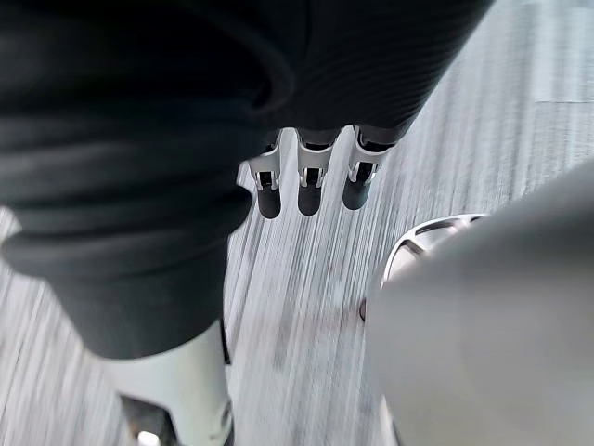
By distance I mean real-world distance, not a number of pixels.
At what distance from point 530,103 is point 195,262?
69.8 cm

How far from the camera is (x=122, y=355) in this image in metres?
0.060

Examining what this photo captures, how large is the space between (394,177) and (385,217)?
89 millimetres

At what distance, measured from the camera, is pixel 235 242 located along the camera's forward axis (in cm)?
71.2

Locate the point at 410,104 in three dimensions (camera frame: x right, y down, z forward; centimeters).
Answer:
(3.6, -3.9, 8.4)

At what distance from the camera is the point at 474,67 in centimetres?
56.4

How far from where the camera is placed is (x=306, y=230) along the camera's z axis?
0.643 m

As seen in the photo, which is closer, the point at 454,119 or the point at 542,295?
the point at 542,295

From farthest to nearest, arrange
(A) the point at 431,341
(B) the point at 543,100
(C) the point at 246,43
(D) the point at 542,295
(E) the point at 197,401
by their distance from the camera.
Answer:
(B) the point at 543,100, (A) the point at 431,341, (D) the point at 542,295, (E) the point at 197,401, (C) the point at 246,43

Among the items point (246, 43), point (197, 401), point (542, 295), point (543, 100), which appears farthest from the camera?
point (543, 100)

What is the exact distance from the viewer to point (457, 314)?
0.121 meters

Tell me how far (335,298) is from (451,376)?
0.475 metres

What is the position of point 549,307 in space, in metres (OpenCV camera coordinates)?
(0.112, 0.031, 0.120)

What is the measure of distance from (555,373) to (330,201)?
53.2 centimetres

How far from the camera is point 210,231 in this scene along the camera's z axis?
0.062m

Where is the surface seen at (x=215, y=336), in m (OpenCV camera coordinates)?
(-0.019, 0.027, 0.074)

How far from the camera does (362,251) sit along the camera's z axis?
58.7 cm

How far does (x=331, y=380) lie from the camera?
0.568 meters

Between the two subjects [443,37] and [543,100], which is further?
[543,100]

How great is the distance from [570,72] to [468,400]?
26.33 inches

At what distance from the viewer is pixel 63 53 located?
0.038m

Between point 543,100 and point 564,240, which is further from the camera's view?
point 543,100

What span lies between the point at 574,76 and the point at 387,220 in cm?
41.5
